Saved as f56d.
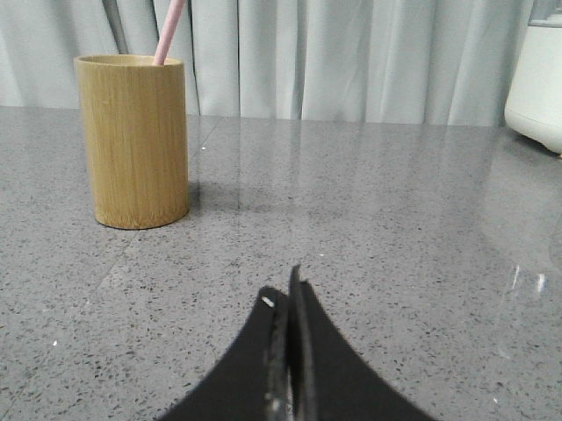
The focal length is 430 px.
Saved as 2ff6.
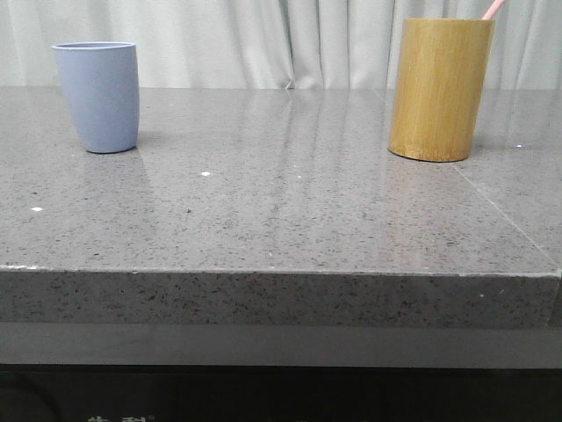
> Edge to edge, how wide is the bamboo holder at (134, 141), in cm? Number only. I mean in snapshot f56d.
7.7
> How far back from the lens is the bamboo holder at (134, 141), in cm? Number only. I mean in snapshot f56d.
32.9
